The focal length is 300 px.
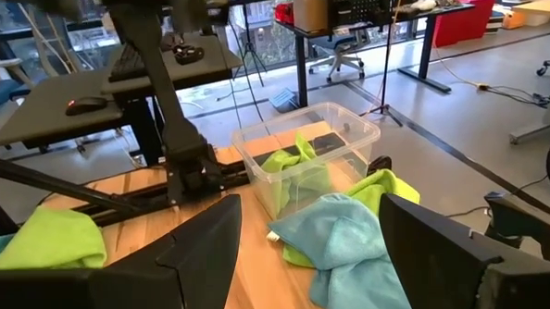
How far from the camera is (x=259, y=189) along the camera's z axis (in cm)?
59.1

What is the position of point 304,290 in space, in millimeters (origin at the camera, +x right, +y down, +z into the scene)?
(47, 216, 474)

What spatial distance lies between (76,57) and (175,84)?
2.149 metres

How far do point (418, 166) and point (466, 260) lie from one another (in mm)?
2175

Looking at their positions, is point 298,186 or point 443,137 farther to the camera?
point 443,137

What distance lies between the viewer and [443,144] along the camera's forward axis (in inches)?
86.18

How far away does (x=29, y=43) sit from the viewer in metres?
3.163

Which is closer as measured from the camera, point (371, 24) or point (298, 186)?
point (298, 186)

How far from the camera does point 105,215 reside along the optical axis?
65.2 cm

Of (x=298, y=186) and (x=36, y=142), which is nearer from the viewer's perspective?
(x=298, y=186)

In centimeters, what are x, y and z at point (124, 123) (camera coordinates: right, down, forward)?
(-50.0, -10.3, 101.3)

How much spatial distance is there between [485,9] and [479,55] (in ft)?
2.594

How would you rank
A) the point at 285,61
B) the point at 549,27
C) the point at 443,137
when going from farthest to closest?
the point at 549,27 > the point at 285,61 > the point at 443,137

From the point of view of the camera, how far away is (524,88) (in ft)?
9.082

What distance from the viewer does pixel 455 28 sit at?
3.851 metres

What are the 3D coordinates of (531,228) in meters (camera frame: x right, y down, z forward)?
(0.246, 0.070, 0.274)

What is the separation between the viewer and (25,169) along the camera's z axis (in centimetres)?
55.5

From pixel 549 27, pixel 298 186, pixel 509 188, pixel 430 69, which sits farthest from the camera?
pixel 549 27

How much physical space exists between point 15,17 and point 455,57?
4849 mm

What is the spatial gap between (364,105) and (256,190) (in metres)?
2.462

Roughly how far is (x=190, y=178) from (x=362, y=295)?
41.7 centimetres

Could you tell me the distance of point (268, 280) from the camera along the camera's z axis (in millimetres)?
496

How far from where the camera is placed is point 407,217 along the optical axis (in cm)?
8.4
